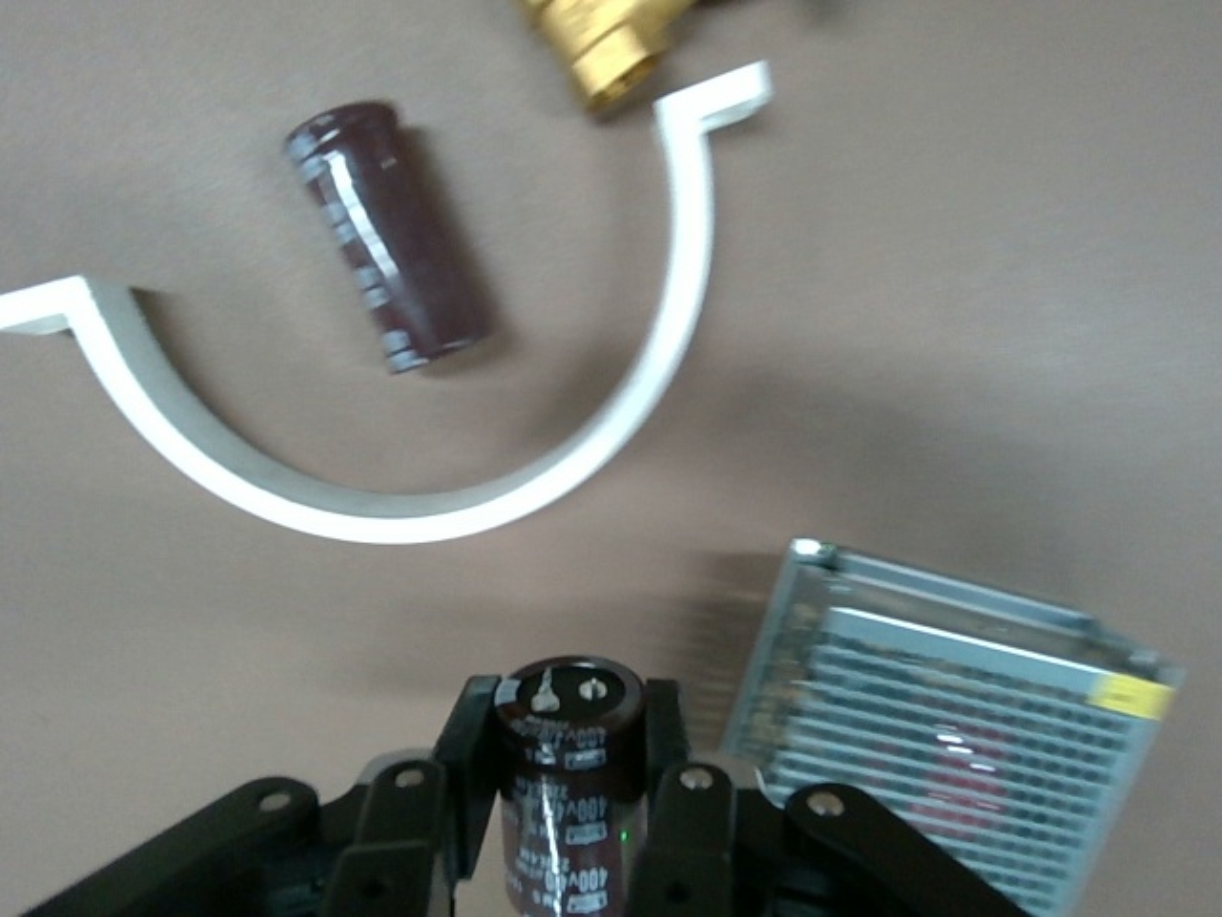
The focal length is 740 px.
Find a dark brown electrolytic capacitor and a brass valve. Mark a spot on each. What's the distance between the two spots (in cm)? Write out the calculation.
Dark brown electrolytic capacitor: pixel (363, 172), depth ≈ 17.6 cm
Brass valve: pixel (608, 42), depth ≈ 17.3 cm
Offset in the image plane ≈ 6.5 cm
Depth offset = 17.6 - 17.3 = 0.3 cm
Total distance = sqrt(offset in the image plane^2 + depth offset^2) = sqrt(6.5^2 + 0.3^2) = 6.5 cm
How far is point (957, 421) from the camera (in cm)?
22.1
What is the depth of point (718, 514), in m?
0.22
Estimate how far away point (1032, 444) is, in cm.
22.3
